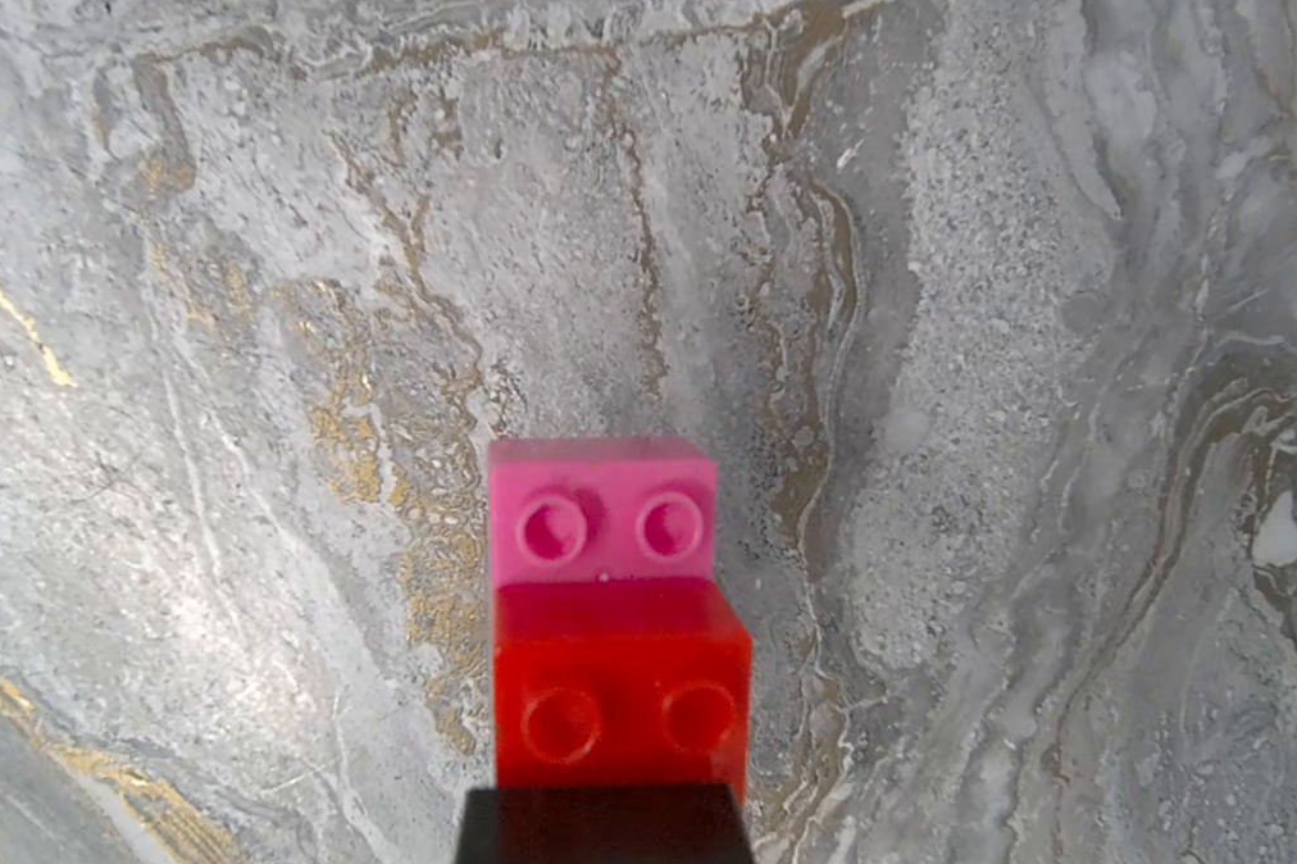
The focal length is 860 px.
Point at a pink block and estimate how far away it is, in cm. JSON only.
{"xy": [596, 503], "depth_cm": 10.9}
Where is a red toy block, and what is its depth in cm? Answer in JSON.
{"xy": [622, 673], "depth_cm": 9.9}
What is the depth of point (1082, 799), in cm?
27.4
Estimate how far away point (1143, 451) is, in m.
0.250
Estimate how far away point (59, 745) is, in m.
0.209
